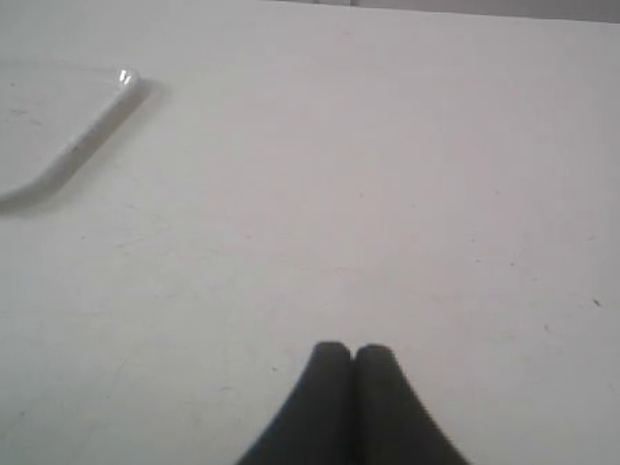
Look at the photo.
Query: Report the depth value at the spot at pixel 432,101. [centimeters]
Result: That's 52.8 cm.
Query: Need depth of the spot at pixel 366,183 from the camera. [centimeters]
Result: Around 44.3 cm.
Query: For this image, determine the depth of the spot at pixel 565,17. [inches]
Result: 41.3 in from the camera.
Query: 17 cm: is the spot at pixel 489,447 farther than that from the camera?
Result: yep
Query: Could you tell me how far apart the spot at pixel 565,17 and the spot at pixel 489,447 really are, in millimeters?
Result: 934 mm
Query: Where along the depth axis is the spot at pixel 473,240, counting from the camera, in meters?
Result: Somewhere near 0.392 m.
